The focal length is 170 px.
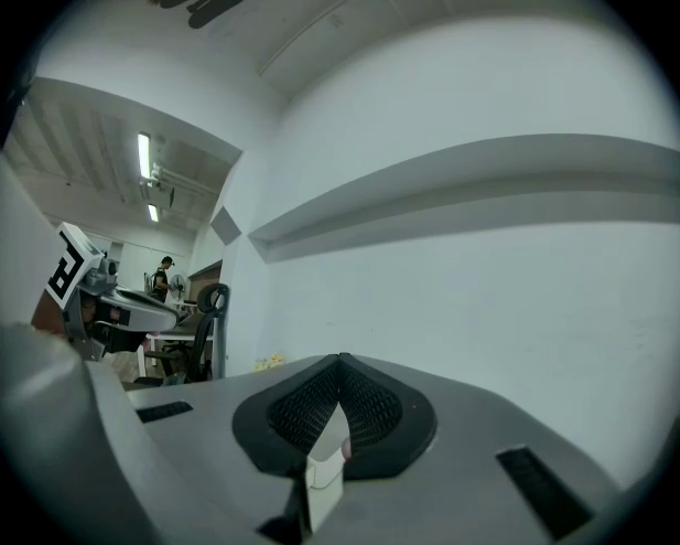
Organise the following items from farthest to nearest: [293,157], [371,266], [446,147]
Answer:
[293,157], [371,266], [446,147]

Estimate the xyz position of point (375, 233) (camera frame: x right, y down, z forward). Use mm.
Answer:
(124, -138, 570)

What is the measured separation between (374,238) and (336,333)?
1.197ft

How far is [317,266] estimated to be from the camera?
0.71 metres

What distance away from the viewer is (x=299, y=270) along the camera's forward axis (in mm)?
784

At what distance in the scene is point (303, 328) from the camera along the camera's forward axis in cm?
69.1

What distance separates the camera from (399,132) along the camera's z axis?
1.251ft

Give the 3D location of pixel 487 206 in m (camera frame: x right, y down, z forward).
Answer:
(0.412, -0.183, 0.359)

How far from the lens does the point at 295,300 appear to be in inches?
29.88

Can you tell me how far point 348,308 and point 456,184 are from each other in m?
0.53

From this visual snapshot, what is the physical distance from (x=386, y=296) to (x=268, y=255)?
32.02 inches

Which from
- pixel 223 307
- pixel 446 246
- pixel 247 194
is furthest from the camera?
pixel 247 194

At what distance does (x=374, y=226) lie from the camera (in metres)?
0.58

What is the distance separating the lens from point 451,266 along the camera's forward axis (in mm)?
402

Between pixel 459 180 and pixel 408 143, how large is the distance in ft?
0.61

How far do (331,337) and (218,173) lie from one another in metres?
3.40

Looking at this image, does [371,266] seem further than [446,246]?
Yes

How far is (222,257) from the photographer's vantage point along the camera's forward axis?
54.19 inches

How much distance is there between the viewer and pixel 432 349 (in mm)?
388

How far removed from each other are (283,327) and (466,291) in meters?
0.76

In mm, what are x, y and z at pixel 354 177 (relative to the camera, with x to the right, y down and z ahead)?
(43, -284, 455)

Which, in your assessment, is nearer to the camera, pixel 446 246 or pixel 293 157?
pixel 446 246

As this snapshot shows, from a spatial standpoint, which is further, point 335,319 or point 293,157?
point 293,157
